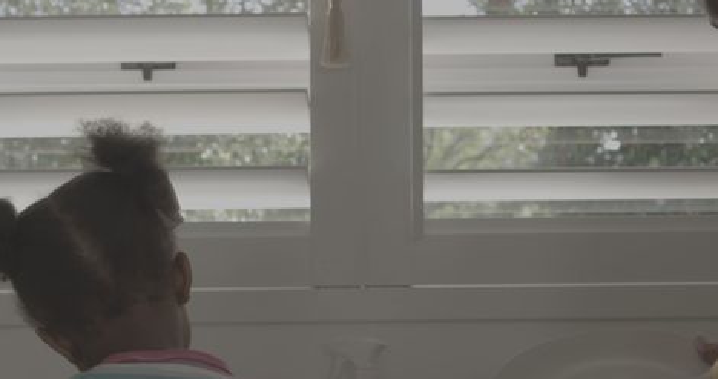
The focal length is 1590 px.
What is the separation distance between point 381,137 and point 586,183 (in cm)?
28

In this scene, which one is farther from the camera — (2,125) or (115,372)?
(2,125)

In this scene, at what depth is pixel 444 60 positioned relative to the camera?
214 cm

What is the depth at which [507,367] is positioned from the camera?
73.7 inches

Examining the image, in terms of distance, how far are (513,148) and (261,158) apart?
34 cm

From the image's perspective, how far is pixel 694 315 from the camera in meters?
2.05

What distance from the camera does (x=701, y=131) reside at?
2.14 meters

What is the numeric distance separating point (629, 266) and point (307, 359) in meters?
0.44

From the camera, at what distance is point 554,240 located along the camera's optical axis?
6.86ft

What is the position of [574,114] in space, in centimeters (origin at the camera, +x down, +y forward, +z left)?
(-10, 213, -29)

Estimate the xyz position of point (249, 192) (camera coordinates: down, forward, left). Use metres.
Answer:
(0.00, 2.14, 0.14)

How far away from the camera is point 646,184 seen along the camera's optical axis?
6.91 ft

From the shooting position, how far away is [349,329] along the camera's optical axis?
209 cm

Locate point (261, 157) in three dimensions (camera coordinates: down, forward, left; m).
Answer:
(-0.04, 2.17, 0.13)

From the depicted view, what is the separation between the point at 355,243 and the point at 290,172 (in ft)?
0.42

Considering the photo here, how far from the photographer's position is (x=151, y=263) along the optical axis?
1496mm

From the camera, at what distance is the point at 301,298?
2.10m

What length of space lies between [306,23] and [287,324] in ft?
1.33

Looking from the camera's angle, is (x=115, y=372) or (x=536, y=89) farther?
(x=536, y=89)

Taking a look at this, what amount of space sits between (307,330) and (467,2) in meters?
0.49

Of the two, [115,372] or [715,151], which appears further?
[715,151]
